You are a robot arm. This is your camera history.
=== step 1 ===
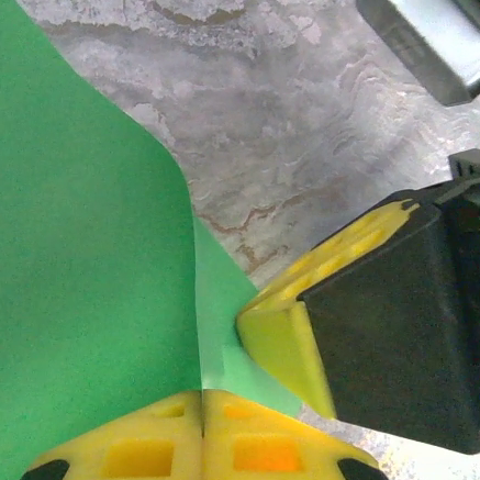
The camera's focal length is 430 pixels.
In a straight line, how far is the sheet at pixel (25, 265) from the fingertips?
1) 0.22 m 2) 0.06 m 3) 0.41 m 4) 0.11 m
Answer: 2)
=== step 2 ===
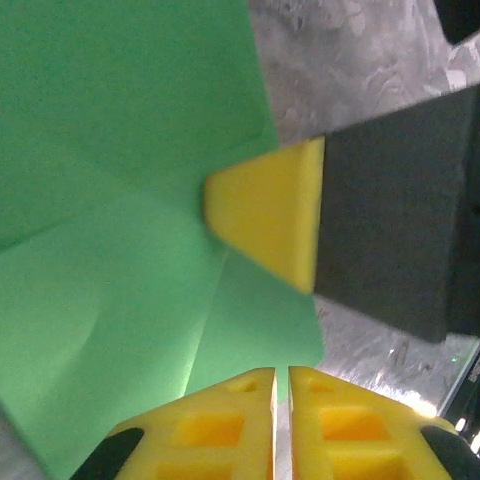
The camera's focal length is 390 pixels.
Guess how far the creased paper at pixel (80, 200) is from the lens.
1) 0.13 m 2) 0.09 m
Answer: 2)
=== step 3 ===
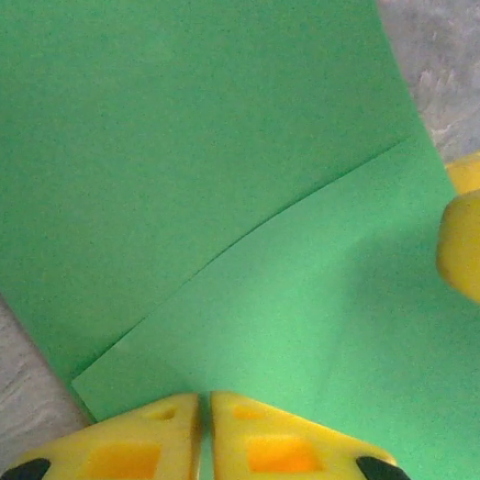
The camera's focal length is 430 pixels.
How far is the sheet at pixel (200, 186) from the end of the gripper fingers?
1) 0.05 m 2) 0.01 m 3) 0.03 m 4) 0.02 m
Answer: 1)
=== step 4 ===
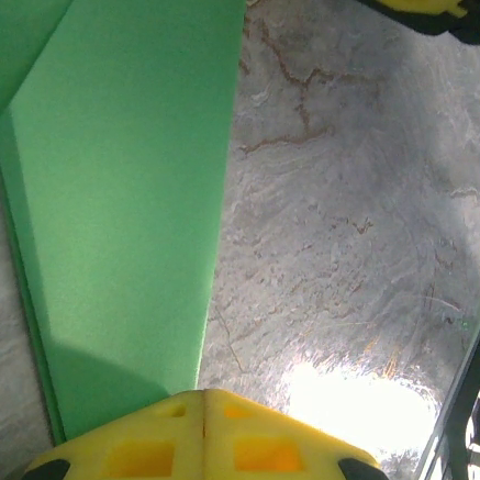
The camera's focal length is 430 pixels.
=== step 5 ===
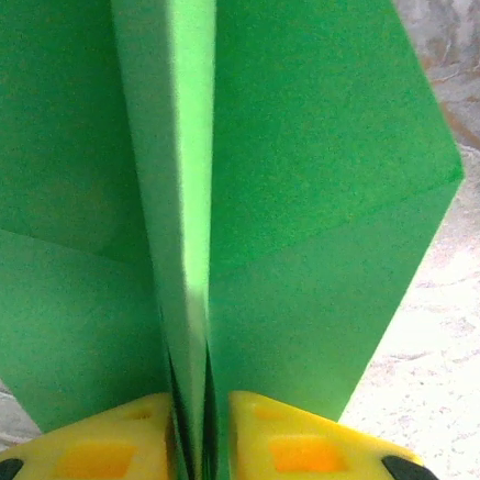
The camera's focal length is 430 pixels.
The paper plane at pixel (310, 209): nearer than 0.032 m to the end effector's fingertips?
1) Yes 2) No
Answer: 2)
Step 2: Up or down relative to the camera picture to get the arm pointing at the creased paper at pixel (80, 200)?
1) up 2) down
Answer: 1)
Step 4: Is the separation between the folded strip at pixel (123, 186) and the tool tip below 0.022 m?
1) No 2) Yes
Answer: 1)
